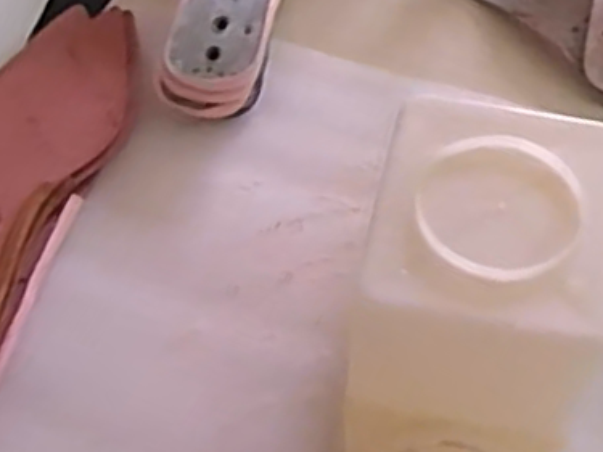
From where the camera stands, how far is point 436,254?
350mm

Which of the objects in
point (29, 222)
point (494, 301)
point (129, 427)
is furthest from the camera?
point (29, 222)

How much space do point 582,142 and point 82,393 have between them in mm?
248

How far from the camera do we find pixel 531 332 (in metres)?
0.34

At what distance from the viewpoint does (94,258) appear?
48.3cm

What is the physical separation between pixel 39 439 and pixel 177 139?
0.589 ft

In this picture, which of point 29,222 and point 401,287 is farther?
point 29,222

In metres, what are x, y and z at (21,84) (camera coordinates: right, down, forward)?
(-0.157, -0.081, 0.555)

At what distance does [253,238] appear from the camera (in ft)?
1.61

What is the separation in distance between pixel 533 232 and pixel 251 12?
9.61 inches

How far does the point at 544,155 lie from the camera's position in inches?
14.79

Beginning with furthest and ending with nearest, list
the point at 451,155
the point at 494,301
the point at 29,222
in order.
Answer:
the point at 29,222
the point at 451,155
the point at 494,301

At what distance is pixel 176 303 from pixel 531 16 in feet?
0.97

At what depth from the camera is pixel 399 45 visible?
1.936ft

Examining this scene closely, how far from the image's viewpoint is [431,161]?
37.7cm

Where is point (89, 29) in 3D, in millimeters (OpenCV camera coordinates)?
(-125, -118, 579)

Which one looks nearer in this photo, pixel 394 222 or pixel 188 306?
pixel 394 222

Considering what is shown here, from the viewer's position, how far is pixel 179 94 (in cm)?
52.7

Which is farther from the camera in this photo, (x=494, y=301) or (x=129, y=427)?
(x=129, y=427)

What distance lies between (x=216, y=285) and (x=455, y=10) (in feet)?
0.84

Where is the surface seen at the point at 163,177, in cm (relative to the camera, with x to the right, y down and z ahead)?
(-7.2, -2.6, 51.3)

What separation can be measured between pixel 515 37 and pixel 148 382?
12.36 inches

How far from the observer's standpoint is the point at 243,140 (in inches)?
21.04
